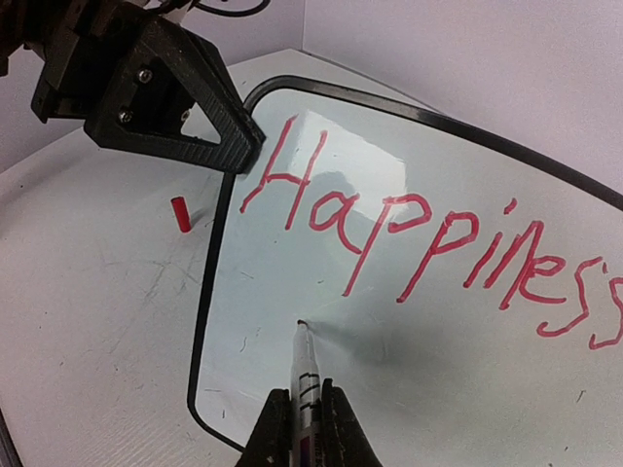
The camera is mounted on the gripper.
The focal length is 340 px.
1. Along the optical axis, what's the offset from the spot at [218, 309] to the spot at [51, 338] (cm)?
7.2 centimetres.
2. between the spot at [243, 51] and the spot at [490, 332] which is further from camera
The spot at [243, 51].
3. At what distance from the camera does the spot at [454, 147] appear (cm)?
10.9 centimetres.
